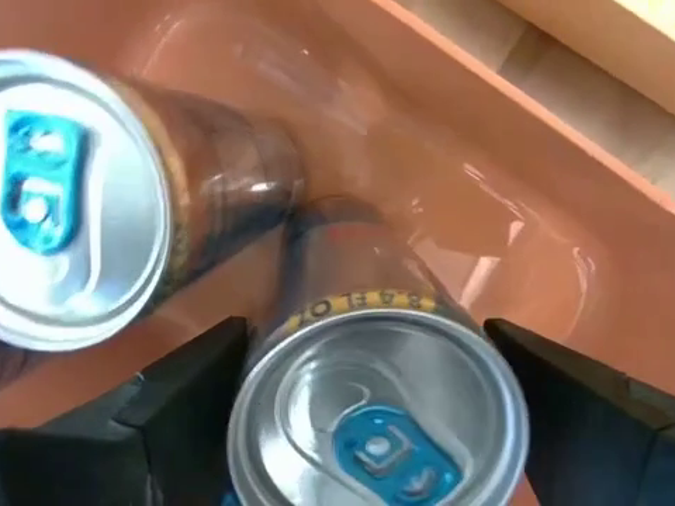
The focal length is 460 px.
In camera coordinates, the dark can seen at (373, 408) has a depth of 74 mm.
